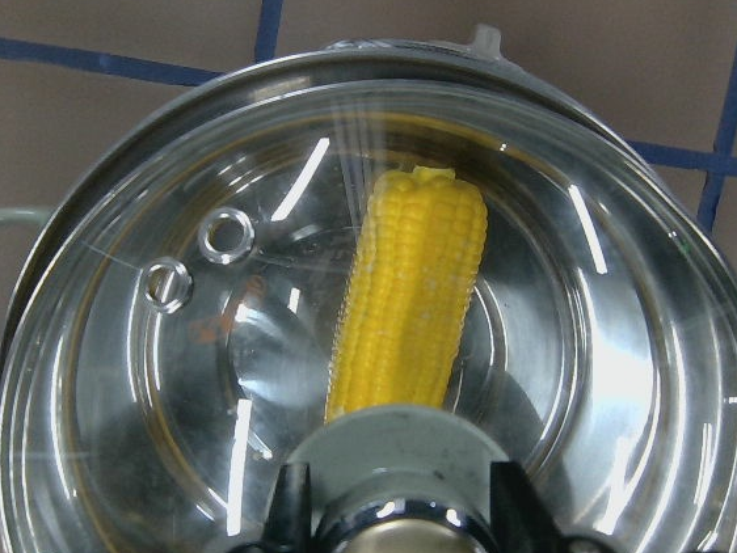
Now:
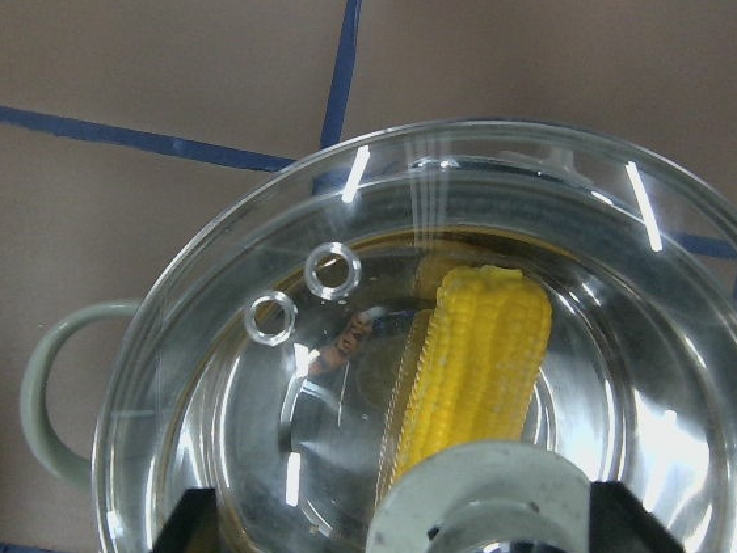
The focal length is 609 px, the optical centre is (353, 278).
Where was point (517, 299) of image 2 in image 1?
[444, 196]
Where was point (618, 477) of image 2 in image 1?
[566, 391]
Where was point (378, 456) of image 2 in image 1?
[322, 379]
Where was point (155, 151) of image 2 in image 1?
[81, 68]
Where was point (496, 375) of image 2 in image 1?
[424, 279]
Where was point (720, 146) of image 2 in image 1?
[683, 46]
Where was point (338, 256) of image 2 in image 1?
moved
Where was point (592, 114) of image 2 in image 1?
[544, 15]
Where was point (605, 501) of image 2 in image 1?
on the gripper
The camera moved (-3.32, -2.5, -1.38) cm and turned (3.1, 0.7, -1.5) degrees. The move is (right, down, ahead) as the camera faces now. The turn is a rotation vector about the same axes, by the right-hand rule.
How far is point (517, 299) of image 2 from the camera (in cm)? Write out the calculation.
Match in image 1: (444, 196)
Lens distortion: small
Without the rotation = (444, 196) rotated by (-3.1, -0.7, 1.5) degrees = (438, 232)
Parallax in x = 438 - 517 = -79 px
Pixels from centre = 438 - 353 = 85 px
Depth = (focal length · move right - pixels from centre · move ahead) / parallax = (609 · (-3.32) - 85 · (-1.38)) / (-79) = (-2021.88 - (-117.3)) / (-79) = -1904.58 / (-79) = 24.1 cm
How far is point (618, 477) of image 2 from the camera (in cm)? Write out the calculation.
Match in image 1: (566, 391)
Lens distortion: small
Without the rotation = (566, 391) rotated by (-3.1, -0.7, 1.5) degrees = (557, 430)
Parallax in x = 557 - 618 = -61 px
Pixels from centre = 557 - 353 = 204 px
Depth = (focal length · move right - pixels from centre · move ahead) / parallax = (609 · (-3.32) - 204 · (-1.38)) / (-61) = (-2021.88 - (-281.52)) / (-61) = -1740.36 / (-61) = 28.5 cm
